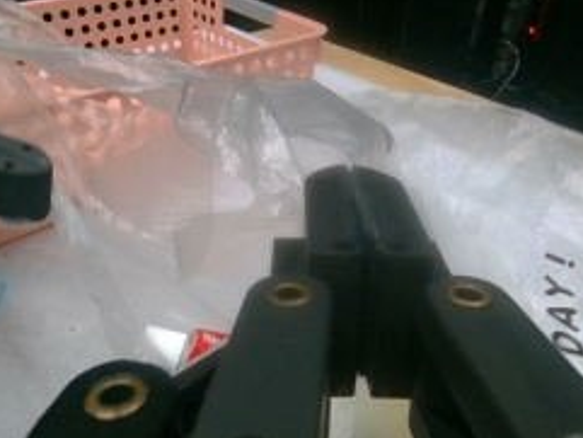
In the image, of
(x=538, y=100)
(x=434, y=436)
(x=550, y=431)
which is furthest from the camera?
(x=538, y=100)

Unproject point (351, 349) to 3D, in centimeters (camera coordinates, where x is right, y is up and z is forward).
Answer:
(1.0, -2.1, 8.4)

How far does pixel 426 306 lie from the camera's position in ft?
0.234

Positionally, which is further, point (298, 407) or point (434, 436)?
point (434, 436)

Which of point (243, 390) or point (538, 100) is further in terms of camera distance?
point (538, 100)

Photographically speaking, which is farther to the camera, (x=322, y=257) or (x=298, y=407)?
(x=322, y=257)

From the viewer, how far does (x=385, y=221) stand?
88 millimetres

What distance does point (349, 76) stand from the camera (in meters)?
0.548

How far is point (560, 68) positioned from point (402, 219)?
2.007 metres

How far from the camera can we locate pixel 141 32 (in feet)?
1.683

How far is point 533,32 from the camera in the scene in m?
1.845

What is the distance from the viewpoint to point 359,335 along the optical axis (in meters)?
0.084

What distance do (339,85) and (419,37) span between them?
51.14 inches

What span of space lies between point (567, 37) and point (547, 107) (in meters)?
0.254

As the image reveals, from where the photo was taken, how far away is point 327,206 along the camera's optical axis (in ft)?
0.317

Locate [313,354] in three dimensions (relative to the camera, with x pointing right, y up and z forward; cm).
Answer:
(0.3, -1.5, 6.1)

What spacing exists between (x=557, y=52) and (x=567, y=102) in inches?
7.15

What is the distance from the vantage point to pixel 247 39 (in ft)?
1.521

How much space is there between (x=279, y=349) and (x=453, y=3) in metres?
1.814

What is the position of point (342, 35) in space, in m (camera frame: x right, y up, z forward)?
(0.151, 0.544, 1.528)

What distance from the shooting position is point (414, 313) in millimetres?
76

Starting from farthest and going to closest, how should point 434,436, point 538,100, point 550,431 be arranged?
point 538,100
point 434,436
point 550,431

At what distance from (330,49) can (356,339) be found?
1.946ft
